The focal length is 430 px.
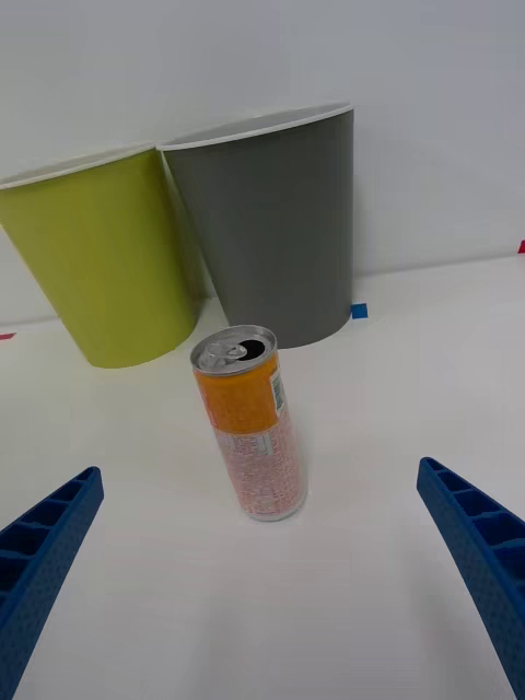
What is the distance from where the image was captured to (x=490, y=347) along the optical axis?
42.2 cm

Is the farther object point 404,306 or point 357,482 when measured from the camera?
point 404,306

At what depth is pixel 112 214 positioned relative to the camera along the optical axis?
0.43 m

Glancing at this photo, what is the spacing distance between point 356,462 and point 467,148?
1.400ft

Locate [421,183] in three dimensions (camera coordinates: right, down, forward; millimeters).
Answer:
(211, -219, 550)

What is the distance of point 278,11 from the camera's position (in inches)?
18.40

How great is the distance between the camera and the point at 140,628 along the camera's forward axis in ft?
0.84

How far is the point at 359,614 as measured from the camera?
0.786ft

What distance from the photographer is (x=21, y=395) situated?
52.2 centimetres

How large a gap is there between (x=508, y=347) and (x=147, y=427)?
0.36 metres

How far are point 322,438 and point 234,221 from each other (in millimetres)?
216

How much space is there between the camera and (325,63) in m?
0.49

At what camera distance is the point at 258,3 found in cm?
46.5

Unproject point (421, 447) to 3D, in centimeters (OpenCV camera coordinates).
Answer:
(12.7, 7.4, 33.3)

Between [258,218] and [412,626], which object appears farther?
[258,218]

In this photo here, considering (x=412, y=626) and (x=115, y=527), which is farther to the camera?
(x=115, y=527)

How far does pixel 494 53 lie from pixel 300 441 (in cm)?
47.7

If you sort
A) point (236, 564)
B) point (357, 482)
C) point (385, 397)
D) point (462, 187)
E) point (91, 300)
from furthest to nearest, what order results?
point (462, 187) → point (91, 300) → point (385, 397) → point (357, 482) → point (236, 564)

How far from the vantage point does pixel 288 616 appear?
0.25 m

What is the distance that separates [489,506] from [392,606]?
0.16 meters

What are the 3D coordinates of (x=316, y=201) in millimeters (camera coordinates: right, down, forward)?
(55, -143, 407)

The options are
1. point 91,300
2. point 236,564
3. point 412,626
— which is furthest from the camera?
point 91,300

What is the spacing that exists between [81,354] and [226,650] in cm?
44.2
